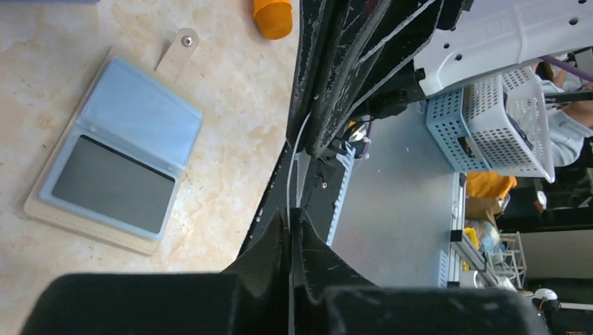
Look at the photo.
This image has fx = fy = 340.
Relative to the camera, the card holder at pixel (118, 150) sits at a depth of 11 in.
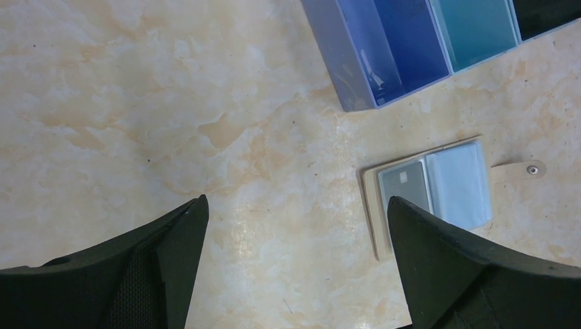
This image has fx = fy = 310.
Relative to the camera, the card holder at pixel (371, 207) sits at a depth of 13 in.
